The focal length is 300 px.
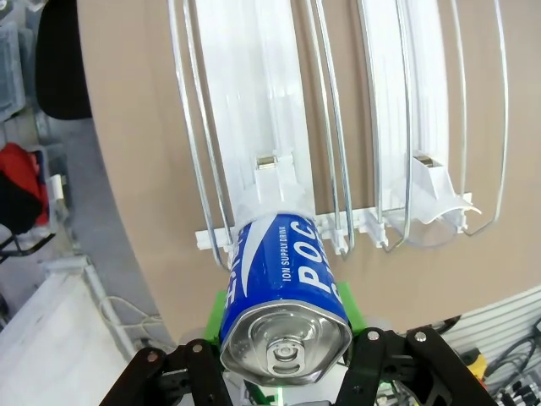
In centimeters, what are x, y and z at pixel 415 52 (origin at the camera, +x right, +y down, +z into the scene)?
(10.4, -12.4, 19.0)

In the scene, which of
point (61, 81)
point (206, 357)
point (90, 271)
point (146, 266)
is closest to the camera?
point (206, 357)

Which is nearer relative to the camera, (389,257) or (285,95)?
(285,95)

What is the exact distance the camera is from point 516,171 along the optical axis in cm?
23.5

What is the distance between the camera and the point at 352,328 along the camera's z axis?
11.5cm

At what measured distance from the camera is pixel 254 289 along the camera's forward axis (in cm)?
11.4

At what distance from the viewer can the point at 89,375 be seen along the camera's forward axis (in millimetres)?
1183

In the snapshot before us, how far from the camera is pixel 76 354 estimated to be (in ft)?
3.73

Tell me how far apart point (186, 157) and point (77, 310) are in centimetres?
143.4

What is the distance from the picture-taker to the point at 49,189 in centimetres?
102.1

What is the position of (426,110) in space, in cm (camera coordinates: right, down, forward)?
(11.6, -8.4, 20.8)

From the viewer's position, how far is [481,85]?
203mm

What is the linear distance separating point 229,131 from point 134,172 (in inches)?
3.40

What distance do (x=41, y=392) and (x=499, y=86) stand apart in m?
1.58

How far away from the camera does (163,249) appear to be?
10.16 inches

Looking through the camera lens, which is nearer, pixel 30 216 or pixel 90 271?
pixel 30 216

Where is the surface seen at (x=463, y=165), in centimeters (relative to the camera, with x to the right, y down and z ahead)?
(16.5, -4.7, 23.2)

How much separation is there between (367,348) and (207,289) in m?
0.20

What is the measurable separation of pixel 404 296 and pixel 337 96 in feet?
0.68

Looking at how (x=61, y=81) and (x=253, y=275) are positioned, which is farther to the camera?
(x=61, y=81)

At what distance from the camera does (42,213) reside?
101.2cm

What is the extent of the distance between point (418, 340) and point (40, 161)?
1.36 m

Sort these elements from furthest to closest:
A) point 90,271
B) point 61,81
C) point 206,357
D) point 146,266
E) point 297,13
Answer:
point 90,271 → point 61,81 → point 146,266 → point 297,13 → point 206,357
